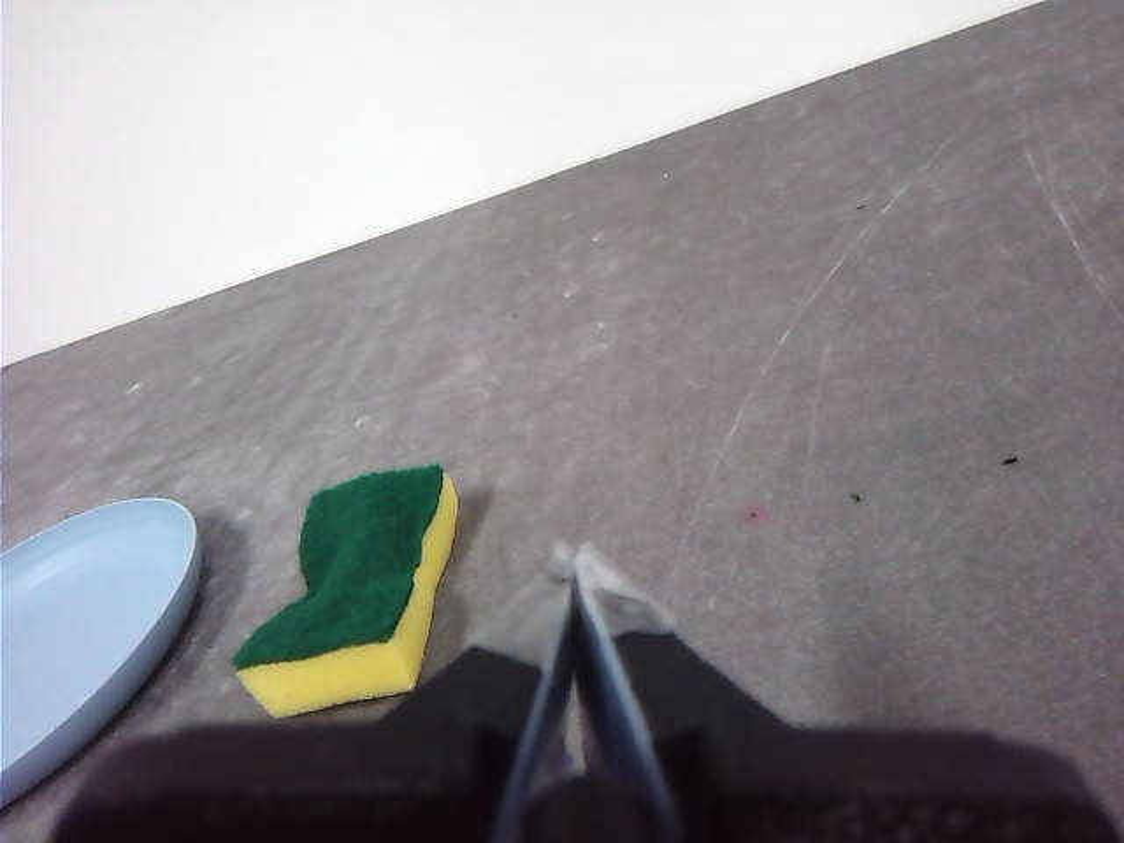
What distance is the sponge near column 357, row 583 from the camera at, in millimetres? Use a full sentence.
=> The sponge near column 357, row 583 lies at roughly 295 millimetres from the camera.
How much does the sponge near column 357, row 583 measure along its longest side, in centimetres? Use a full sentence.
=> Along its longest axis, the sponge near column 357, row 583 measures 11.0 centimetres.
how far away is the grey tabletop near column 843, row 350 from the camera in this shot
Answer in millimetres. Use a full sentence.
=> The range from the camera to the grey tabletop near column 843, row 350 is 360 millimetres.
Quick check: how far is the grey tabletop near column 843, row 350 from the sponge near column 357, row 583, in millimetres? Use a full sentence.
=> In the real scene, the grey tabletop near column 843, row 350 and the sponge near column 357, row 583 are separated by 232 millimetres, point to point.
